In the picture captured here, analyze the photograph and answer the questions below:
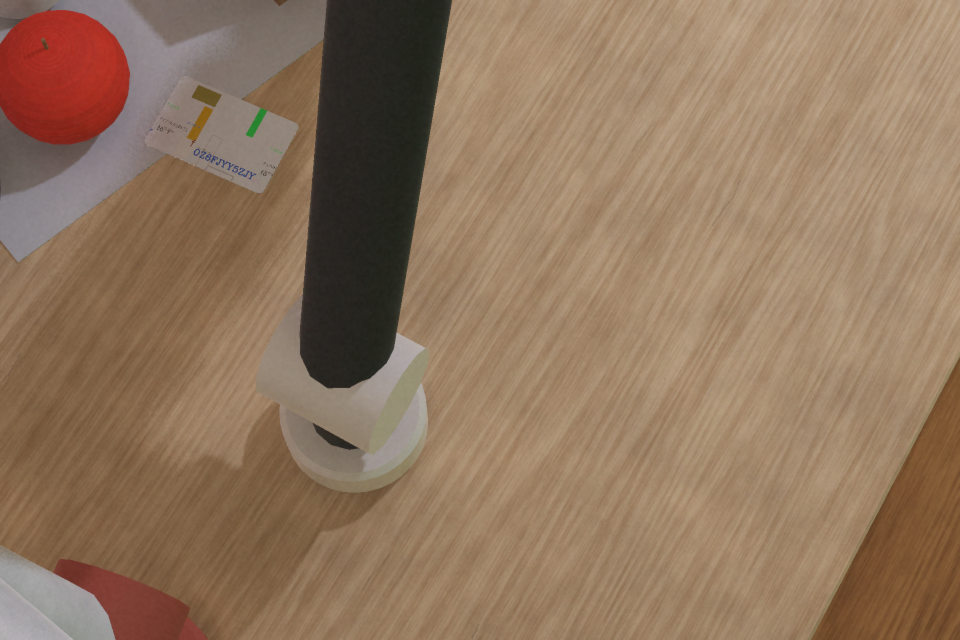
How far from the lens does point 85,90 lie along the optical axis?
1.06 metres

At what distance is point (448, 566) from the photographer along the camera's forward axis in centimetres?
103.4

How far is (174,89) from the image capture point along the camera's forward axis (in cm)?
113.7

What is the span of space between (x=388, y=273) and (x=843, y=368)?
1.157 ft

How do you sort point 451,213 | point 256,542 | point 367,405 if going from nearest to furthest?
1. point 367,405
2. point 256,542
3. point 451,213

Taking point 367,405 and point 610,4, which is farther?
point 610,4

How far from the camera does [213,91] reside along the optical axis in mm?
1136

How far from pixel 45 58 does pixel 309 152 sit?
174mm

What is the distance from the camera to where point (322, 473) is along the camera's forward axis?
1.02 meters

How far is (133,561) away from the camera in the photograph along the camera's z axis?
1036 mm

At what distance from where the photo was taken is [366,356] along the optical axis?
0.91 meters

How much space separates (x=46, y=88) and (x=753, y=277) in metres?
0.45

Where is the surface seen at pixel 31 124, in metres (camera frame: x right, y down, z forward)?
(-0.275, -0.120, 1.074)

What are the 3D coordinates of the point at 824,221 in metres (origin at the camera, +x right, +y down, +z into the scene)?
(0.217, -0.062, 1.106)

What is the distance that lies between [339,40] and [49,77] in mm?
398

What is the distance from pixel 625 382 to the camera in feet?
3.52

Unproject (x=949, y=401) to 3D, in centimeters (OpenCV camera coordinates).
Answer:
(52.9, 9.2, 197.6)

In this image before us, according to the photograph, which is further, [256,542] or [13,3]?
[13,3]

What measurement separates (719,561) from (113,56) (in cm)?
47.9

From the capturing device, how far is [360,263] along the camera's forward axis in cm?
83.4

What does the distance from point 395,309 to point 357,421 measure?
7.8cm

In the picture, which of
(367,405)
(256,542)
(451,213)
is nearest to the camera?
(367,405)
